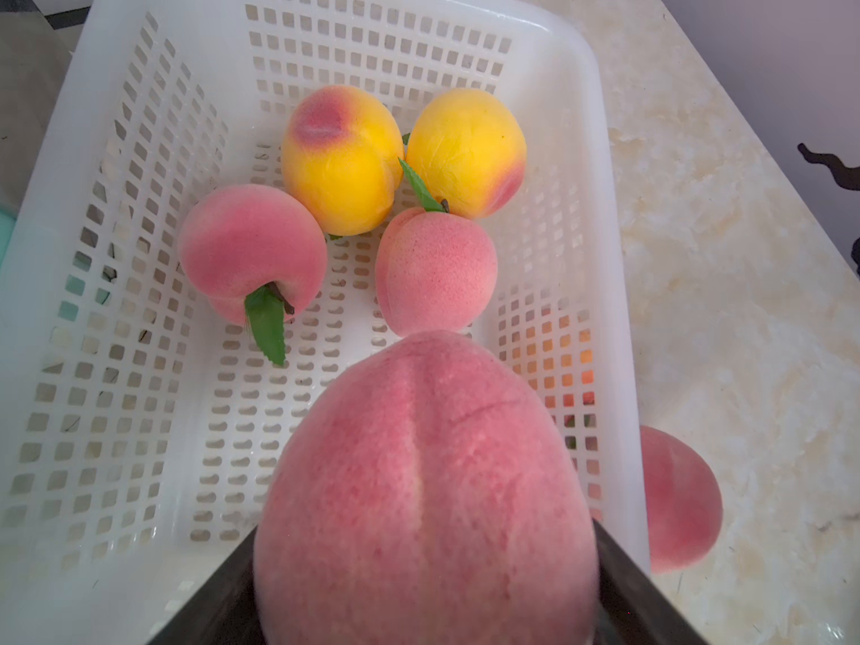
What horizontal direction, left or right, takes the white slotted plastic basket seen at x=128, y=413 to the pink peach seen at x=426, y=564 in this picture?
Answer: right
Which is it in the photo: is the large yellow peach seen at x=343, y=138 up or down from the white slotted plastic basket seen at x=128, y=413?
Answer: up
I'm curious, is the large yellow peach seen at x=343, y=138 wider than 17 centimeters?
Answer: no
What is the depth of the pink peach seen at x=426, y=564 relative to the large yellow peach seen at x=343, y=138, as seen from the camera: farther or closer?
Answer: closer
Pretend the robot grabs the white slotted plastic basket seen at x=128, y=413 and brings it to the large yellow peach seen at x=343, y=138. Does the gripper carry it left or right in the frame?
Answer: right
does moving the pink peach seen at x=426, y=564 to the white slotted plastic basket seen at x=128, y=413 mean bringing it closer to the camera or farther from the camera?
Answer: farther
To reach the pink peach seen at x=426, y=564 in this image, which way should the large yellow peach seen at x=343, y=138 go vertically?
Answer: down
